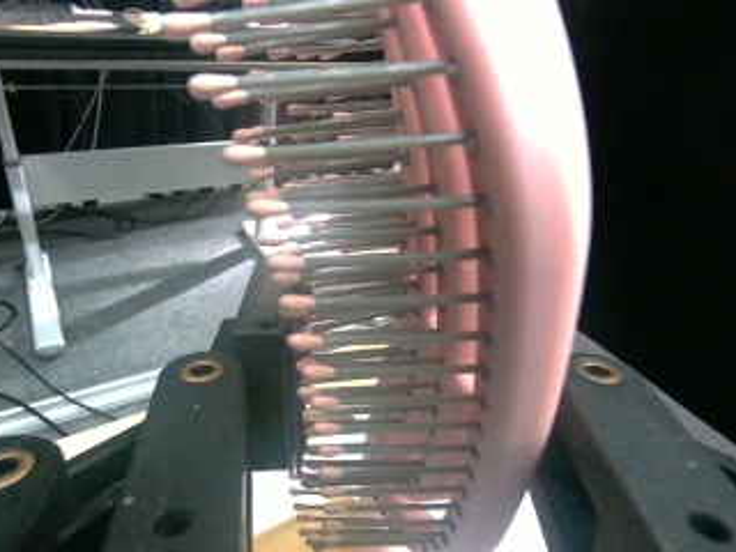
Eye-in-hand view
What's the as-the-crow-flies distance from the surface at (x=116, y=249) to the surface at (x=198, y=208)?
It comes to 42.8cm.
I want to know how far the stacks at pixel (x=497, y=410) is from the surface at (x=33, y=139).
The camera can't see the stacks from here.
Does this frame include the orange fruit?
No.
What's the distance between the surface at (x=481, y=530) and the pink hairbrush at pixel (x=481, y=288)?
Looks like 4.2cm.
